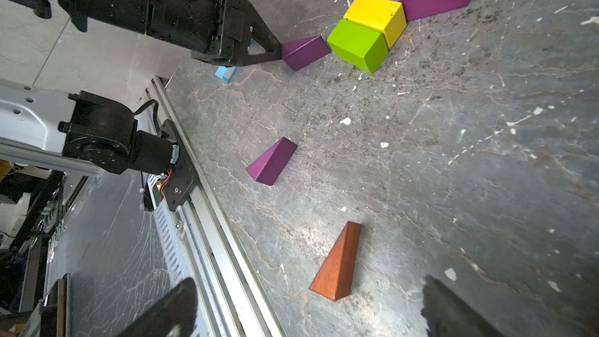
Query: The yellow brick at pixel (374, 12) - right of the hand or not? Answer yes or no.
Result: yes
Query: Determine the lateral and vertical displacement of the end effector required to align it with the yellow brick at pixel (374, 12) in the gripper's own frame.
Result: 6.1 cm right, then 10.9 cm up
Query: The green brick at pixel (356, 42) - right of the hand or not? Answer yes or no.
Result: yes
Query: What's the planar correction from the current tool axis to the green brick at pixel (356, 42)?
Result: 4.2 cm right, then 8.2 cm up
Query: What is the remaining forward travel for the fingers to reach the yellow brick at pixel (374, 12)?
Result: 21.5 cm
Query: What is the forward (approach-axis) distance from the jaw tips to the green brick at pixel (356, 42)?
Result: 20.4 cm
